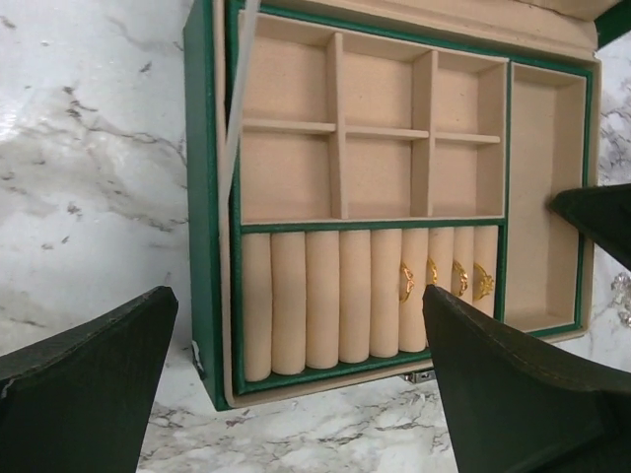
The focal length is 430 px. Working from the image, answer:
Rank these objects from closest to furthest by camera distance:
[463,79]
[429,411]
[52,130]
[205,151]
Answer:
[205,151], [52,130], [463,79], [429,411]

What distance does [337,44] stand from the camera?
0.185 meters

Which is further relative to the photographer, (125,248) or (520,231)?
(520,231)

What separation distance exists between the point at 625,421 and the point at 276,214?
0.151 meters

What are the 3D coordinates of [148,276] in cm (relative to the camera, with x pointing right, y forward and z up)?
(-8.3, 21.1, -2.0)

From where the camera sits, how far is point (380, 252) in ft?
0.655

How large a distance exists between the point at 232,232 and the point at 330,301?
5.4 centimetres

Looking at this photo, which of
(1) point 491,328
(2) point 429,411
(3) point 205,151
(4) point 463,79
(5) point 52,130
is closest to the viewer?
(1) point 491,328

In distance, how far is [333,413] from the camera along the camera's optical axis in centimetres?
25.9

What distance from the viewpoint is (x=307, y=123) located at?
184mm

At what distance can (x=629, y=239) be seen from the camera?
0.227 meters

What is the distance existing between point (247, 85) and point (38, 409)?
14.4 centimetres

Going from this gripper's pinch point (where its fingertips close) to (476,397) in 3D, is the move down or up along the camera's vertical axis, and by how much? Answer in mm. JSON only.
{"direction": "down", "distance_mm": 17}

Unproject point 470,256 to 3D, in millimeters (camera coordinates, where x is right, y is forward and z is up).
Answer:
(81, 221, -11)

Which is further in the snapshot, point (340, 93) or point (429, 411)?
point (429, 411)

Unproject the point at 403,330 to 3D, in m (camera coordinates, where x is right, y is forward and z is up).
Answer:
(0.043, 0.207, -0.046)

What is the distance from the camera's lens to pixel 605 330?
36.7cm

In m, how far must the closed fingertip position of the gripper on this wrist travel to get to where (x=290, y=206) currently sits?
0.055

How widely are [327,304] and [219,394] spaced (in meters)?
0.059

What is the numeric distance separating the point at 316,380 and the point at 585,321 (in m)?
0.174

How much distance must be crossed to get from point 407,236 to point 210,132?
0.335 feet

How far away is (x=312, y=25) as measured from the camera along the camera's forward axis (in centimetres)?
17.9

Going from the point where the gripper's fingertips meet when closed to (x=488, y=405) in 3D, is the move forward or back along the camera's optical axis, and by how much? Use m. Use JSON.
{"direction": "back", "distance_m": 0.055}

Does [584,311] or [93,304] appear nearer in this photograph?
[93,304]

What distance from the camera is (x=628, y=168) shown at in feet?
1.198

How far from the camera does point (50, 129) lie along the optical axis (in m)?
0.191

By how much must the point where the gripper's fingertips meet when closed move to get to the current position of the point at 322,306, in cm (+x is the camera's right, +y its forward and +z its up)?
(0.9, 3.9, -1.1)
